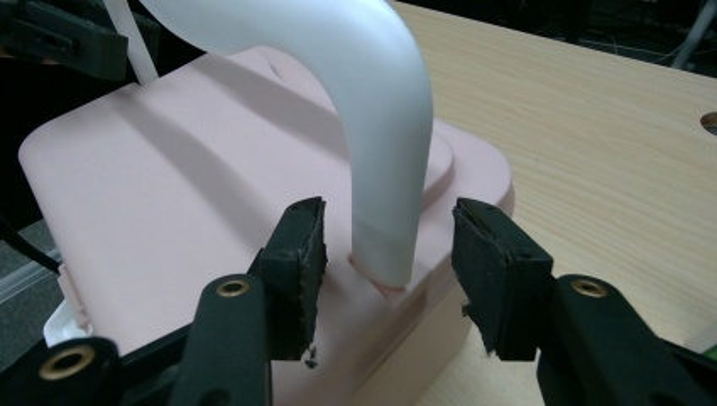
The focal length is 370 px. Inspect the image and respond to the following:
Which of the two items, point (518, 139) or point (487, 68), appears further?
point (487, 68)

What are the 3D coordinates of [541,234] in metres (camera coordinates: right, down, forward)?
(0.147, 0.025, 0.293)

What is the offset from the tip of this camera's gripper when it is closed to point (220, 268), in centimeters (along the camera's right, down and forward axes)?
(-5.7, 1.7, 1.7)

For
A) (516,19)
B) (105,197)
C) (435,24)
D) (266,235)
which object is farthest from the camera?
(516,19)

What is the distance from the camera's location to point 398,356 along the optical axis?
5.28 inches

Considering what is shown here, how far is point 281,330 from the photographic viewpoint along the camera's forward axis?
0.07m

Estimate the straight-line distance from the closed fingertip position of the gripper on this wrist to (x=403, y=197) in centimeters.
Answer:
2.5

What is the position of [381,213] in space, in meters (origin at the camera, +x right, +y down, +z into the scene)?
(0.006, 0.003, 0.092)

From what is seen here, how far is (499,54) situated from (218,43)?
48.2 cm

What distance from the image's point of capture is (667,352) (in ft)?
0.17

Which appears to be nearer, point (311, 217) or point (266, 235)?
point (311, 217)

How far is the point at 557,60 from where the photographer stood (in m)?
0.47

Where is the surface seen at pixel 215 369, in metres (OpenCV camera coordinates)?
(-0.019, 0.023, 0.049)

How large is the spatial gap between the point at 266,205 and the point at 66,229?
0.288 ft

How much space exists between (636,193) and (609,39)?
1.78 metres

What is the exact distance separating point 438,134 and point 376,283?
0.306 ft

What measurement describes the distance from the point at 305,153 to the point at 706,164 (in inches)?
14.28

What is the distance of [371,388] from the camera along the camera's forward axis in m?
0.12

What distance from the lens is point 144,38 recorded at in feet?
0.71

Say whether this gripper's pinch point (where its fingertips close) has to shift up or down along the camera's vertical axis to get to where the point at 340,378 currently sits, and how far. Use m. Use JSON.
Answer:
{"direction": "down", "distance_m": 0.040}

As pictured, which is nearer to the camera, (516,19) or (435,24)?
(435,24)

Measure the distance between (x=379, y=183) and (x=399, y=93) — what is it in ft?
0.07

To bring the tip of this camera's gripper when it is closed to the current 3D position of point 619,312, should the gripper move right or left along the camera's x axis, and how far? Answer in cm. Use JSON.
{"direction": "right", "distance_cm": 3.5}

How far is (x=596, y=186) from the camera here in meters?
0.32

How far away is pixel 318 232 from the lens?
3.47 inches

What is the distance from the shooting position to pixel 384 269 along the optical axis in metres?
0.10

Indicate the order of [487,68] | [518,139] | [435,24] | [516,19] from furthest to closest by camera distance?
1. [516,19]
2. [435,24]
3. [487,68]
4. [518,139]
